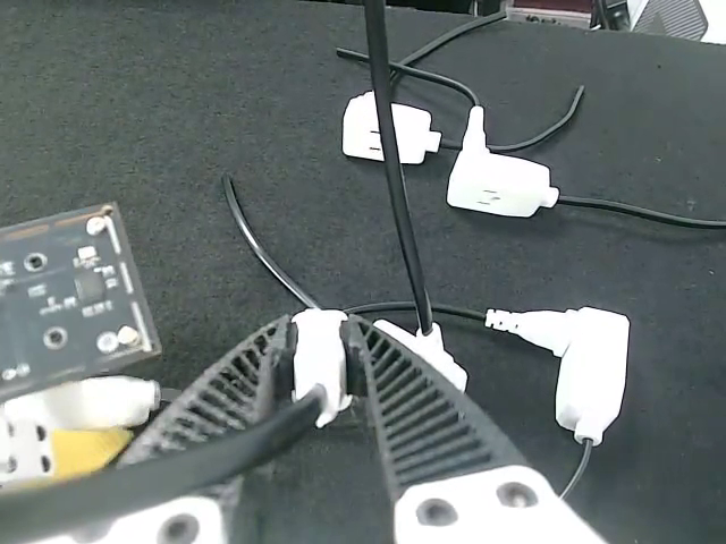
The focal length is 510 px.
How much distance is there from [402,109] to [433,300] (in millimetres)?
111

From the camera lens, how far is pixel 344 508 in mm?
203

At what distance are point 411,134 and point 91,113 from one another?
19.3 cm

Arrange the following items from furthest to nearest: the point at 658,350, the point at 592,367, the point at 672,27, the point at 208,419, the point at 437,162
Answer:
the point at 672,27 > the point at 437,162 > the point at 658,350 > the point at 592,367 > the point at 208,419

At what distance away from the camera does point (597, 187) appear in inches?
11.19

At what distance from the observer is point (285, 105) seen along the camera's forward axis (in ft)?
1.028

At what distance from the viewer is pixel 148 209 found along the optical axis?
275 mm

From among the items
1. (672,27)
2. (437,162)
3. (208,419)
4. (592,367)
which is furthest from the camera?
(672,27)

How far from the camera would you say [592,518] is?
0.203 metres

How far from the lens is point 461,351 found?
23.6 centimetres

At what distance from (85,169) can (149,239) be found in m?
0.064

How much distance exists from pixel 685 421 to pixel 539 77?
0.218 metres

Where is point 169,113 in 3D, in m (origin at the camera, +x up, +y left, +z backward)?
(0.096, 0.125, -0.309)

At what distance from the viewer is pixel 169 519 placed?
0.074 metres

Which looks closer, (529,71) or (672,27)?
(529,71)

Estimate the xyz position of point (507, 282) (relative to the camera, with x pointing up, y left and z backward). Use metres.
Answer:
(-0.005, -0.065, -0.254)

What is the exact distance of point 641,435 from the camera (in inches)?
8.62

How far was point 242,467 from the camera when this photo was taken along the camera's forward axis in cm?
8.4

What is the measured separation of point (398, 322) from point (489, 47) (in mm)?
209

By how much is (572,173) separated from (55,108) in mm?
308

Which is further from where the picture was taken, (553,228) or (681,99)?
(681,99)

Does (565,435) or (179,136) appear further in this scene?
(179,136)

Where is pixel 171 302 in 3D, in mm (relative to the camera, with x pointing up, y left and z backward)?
(-14, 99, -248)
